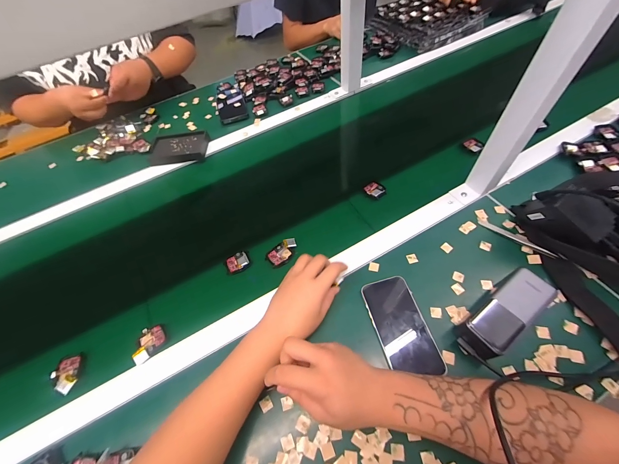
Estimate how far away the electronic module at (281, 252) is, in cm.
47.7
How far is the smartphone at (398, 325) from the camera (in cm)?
38.8
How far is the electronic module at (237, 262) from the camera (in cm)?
47.7
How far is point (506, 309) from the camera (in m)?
0.34
